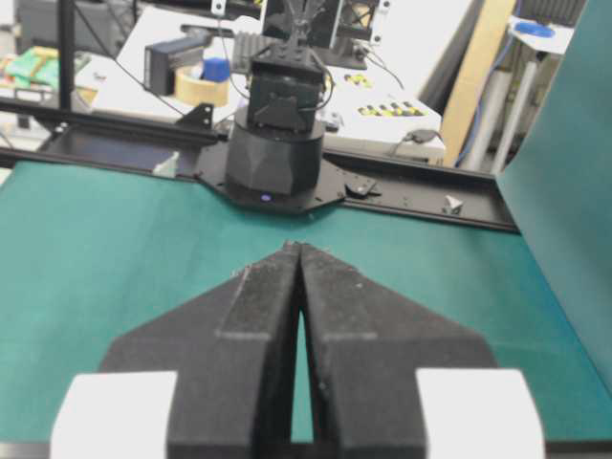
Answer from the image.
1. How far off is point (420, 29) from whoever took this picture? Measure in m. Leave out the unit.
2.518
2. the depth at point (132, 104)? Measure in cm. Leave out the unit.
107.2
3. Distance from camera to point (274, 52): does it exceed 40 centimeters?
Yes.
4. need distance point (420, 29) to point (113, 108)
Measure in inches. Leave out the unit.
70.5
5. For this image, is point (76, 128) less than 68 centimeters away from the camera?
No.
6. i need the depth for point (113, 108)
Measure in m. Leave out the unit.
1.045
